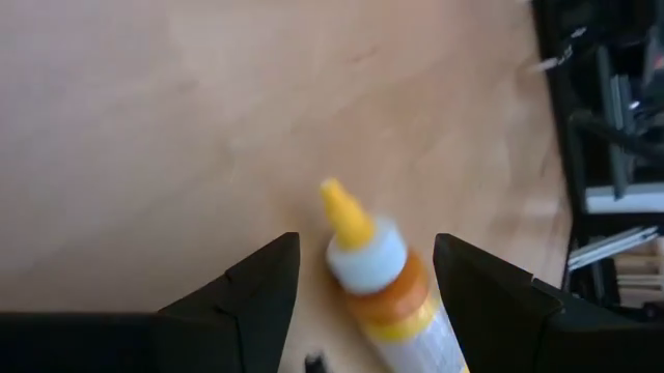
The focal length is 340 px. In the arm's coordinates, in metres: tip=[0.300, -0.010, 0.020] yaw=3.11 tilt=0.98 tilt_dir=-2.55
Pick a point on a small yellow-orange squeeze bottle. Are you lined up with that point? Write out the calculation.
Small yellow-orange squeeze bottle: at (386, 285)
Where the gripper would land, going straight down: (336, 248)
Offset right in the picture: about 0.017 m
Offset up in the picture: about -0.013 m
Picture right, in the arm's axes = (cos(yaw), sin(yaw)) = (cos(3.11), sin(3.11)) = (-1.000, 0.032)
Picture up, in the arm's axes = (-sin(yaw), cos(yaw)) = (-0.032, -1.000)
Move = offset right * picture right + offset up * picture up = 0.017 * (-1.000, 0.032) + (-0.013) * (-0.032, -1.000) = (-0.017, 0.014) m
New position = tip + move = (0.300, -0.010) + (-0.017, 0.014) = (0.283, 0.004) m
Length of the move = sqrt((-0.017)^2 + 0.014^2) = 0.022 m
Lined up (within 0.02 m)? 0.022 >= 0.02, so no
